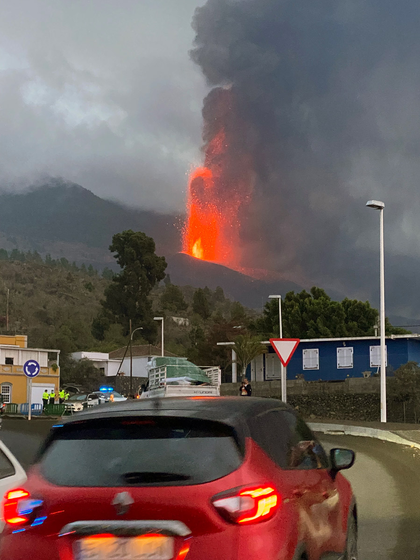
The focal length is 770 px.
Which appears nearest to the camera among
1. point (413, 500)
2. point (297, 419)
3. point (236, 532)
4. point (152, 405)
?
point (236, 532)

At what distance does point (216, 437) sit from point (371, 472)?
39.1 feet

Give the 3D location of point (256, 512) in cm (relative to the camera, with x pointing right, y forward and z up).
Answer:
(23, 383, -116)

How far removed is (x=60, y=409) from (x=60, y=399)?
570cm

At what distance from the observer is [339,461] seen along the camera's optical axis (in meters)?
5.52

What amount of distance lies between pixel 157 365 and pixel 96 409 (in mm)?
39152

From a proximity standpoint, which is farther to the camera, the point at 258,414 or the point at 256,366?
the point at 256,366

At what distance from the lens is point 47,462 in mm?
4321

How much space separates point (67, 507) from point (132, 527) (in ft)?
1.23

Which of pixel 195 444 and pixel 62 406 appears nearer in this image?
pixel 195 444

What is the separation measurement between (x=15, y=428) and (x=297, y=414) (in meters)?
29.7

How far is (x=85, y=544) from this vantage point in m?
3.87

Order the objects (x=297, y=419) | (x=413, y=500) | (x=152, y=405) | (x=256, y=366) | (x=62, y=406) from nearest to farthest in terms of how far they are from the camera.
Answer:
(x=152, y=405)
(x=297, y=419)
(x=413, y=500)
(x=62, y=406)
(x=256, y=366)

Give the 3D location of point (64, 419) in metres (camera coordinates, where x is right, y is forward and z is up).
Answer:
(-0.87, 4.60, -0.83)

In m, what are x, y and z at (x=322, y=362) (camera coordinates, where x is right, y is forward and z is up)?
(9.67, 66.06, -7.11)

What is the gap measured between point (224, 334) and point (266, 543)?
246ft

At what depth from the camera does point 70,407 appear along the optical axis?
50348 millimetres

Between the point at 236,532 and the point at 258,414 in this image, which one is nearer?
the point at 236,532

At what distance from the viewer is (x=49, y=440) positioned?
14.6ft

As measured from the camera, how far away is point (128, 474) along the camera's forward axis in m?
4.00

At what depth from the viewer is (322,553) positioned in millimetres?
4692

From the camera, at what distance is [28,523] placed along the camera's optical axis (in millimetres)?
4024

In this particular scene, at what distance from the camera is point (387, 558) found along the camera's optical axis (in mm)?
7332
